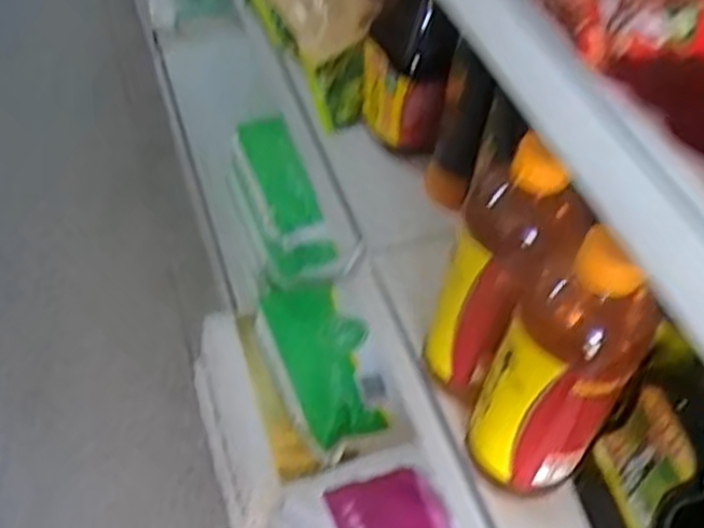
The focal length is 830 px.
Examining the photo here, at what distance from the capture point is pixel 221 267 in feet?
3.898

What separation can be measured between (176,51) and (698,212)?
4.635 ft

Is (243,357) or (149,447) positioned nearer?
(243,357)

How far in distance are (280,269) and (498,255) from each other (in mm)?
501

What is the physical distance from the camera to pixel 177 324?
4.104 ft

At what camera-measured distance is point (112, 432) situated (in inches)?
44.17

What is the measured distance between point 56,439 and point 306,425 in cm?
47.9

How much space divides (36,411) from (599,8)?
1017 millimetres

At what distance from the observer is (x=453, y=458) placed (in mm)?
592

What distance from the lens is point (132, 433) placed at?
1.120m

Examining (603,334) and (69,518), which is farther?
(69,518)

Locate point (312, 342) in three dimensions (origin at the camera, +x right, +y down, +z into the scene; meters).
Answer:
(-0.042, 0.082, 0.871)

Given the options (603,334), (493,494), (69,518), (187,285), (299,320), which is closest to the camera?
(603,334)

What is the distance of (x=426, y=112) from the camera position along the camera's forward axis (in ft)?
2.391

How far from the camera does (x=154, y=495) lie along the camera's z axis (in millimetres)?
1053

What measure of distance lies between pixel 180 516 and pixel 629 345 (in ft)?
2.419

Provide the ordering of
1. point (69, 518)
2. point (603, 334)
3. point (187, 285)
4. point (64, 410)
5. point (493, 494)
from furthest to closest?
1. point (187, 285)
2. point (64, 410)
3. point (69, 518)
4. point (493, 494)
5. point (603, 334)

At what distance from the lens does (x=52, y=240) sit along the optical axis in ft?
5.379

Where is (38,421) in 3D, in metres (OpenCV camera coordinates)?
(-0.438, 0.221, 1.145)

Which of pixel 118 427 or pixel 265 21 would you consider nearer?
pixel 265 21

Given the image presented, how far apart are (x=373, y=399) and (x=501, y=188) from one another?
1.261ft

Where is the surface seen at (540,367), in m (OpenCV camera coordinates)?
(0.105, 0.058, 0.471)

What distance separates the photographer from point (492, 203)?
50.9 cm
